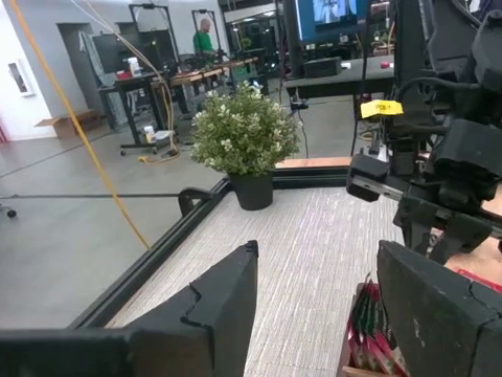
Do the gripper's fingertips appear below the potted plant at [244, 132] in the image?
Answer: yes
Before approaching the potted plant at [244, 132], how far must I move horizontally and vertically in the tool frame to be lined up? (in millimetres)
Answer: 72 to the left, then 39 down
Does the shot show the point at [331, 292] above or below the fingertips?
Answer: below
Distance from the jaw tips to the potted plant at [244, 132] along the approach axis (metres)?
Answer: 0.433
